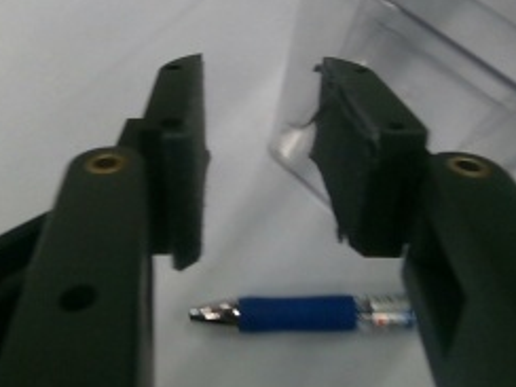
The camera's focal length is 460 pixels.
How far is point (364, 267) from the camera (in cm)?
16.2
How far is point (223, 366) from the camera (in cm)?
14.8
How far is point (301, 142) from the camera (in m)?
0.18
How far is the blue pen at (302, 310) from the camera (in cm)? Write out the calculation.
Physical size ≈ 1.0 cm
Edges: (302, 297), (302, 330)
Apparent size = 330 - 297 = 33 px
Distance from the camera = focal length * physical size / apparent size = 460 * 1.0 / 33 = 13.9 cm
